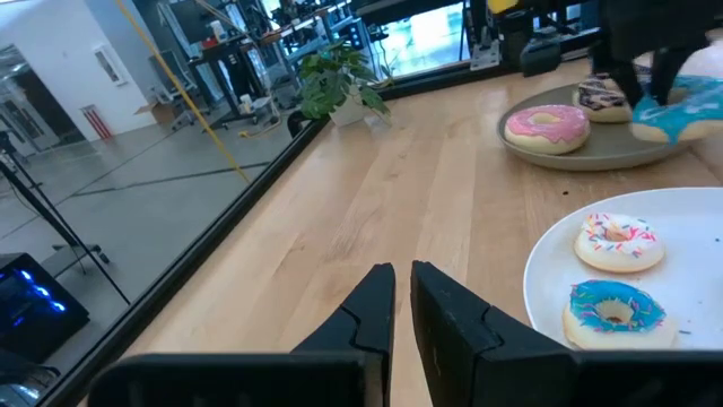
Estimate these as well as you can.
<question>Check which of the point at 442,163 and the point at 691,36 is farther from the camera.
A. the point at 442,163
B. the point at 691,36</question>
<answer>A.</answer>
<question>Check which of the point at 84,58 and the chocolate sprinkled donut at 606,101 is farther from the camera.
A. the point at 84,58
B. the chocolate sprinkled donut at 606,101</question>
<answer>A.</answer>
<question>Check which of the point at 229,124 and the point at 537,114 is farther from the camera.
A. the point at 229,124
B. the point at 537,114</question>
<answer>A.</answer>
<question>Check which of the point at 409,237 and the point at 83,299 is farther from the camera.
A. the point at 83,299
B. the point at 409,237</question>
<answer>A.</answer>
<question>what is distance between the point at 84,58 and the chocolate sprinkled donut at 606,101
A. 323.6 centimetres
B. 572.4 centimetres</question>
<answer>B.</answer>
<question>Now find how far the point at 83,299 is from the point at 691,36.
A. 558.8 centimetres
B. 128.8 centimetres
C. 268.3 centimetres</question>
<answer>C.</answer>
